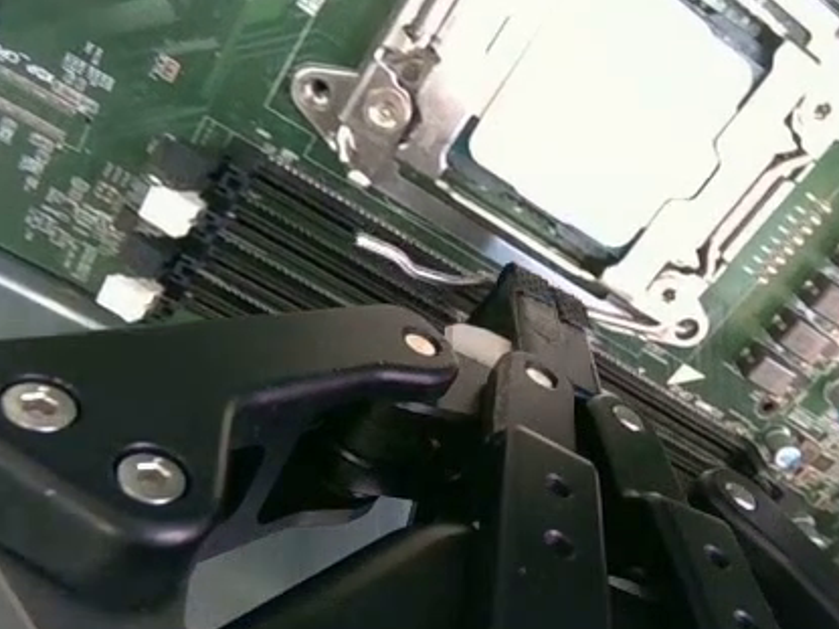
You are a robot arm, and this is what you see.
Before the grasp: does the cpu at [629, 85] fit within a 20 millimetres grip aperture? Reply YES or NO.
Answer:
NO.
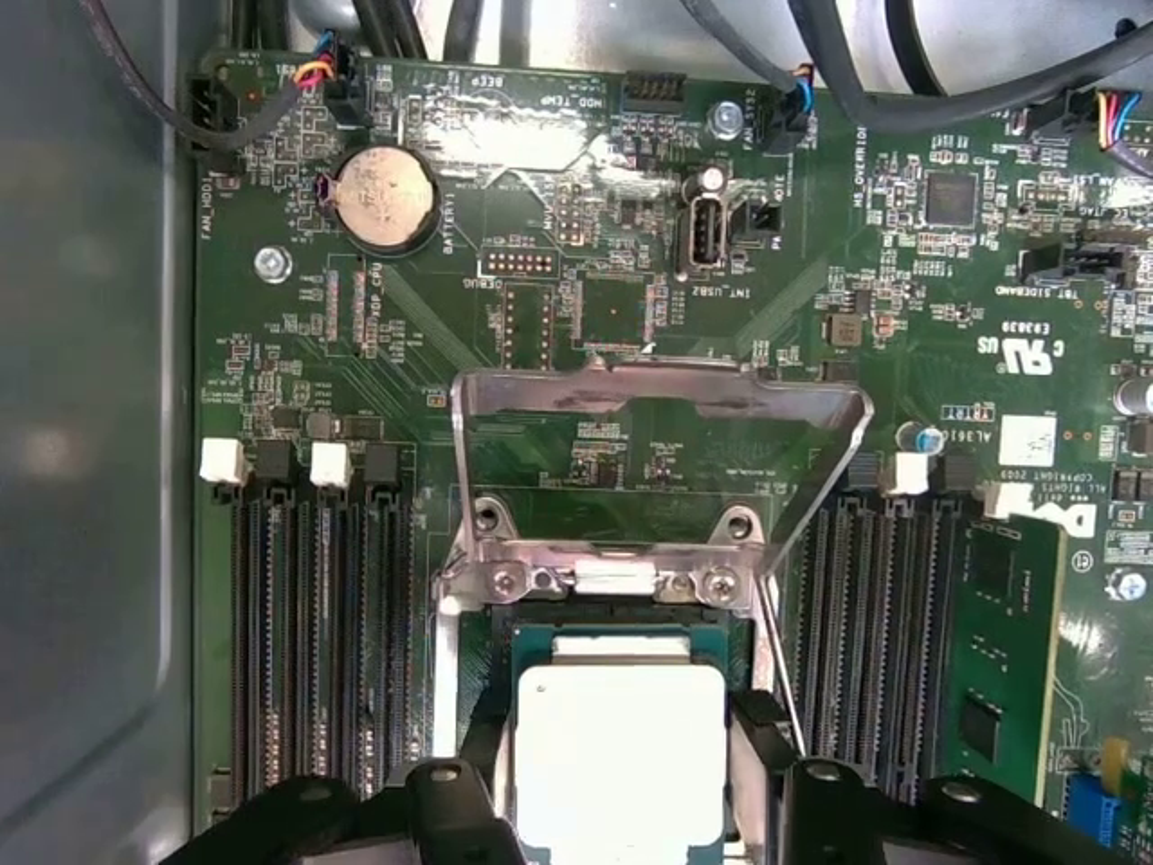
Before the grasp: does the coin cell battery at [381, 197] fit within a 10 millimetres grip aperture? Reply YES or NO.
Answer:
NO.
